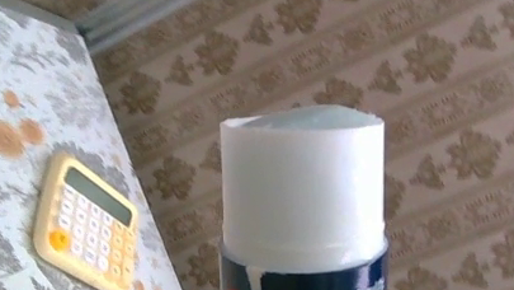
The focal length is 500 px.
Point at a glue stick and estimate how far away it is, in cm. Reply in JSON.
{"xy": [303, 262], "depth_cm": 6.3}
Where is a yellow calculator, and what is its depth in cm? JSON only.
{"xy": [85, 227], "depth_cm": 50.2}
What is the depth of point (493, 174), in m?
0.650
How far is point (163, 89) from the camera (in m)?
0.752
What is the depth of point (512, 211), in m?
0.645
